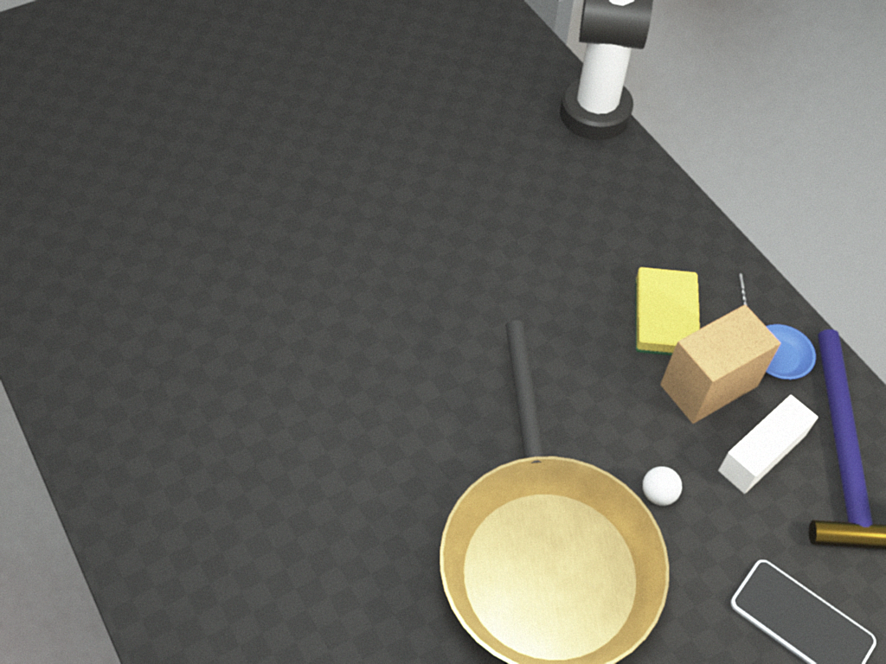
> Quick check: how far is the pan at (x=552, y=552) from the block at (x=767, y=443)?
approx. 27.4cm
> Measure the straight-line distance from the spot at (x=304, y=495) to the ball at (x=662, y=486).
approx. 39.8cm
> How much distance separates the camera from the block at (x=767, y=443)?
approx. 118.4cm
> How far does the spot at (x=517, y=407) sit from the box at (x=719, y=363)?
approx. 23.1cm
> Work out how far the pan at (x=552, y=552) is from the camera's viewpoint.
approx. 115.1cm
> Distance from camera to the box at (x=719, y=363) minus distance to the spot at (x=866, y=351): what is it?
approx. -106.3cm
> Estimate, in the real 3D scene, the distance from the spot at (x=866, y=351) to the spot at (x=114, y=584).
approx. 169.6cm
